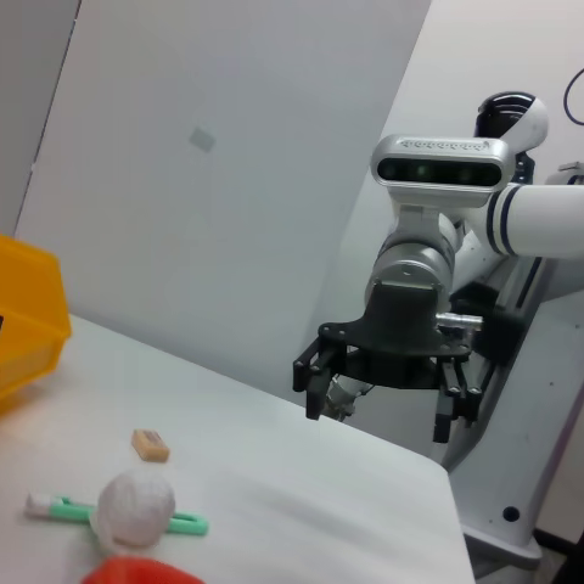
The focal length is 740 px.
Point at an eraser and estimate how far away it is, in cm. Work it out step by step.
Position in the image: (150, 447)
Edge pixels: (131, 443), (167, 447)
Size in pixels = sqrt((167 - 131)**2 + (447 - 443)**2) = 36 px
Actual size ~ 3.1 cm
Depth = focal length * actual size / size in pixels = 740 * 3.1 / 36 = 63.7 cm
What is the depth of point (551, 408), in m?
2.025
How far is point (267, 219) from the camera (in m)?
0.924
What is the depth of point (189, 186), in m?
0.932
